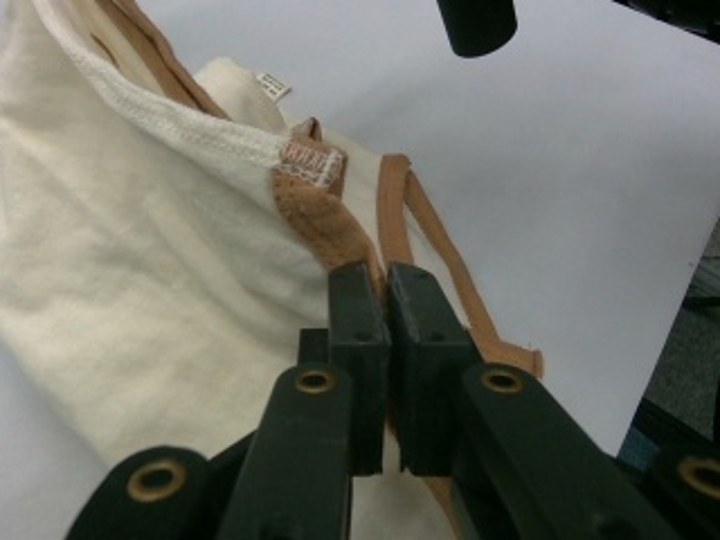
1. the depth at the bag @ (131,271) in centimeters?
16.9 cm
2. Distance from camera to the tan strap @ (311,208): does it exceed 20 cm?
no
3. How far is the bag @ (131,271) away from the spot at (615,399) in centimeters?
18.6 cm
4. What's the distance to the spot at (484,169) from the camera position in centimeters?
24.8 cm
5. Where along the depth axis is the spot at (644,367), counting from the camera in centimeters?
20.0 cm
6. Calculate the distance from the spot at (466,437) to the tan strap @ (311,208). I need it in centimeters.
5.9 cm
7. How far off is the spot at (284,255) from whoever took this picture in centimeters?
12.9 cm
8. Work out how far the spot at (311,201) is from the camera's viewpoint. I need it in centimeters.
10.8 cm
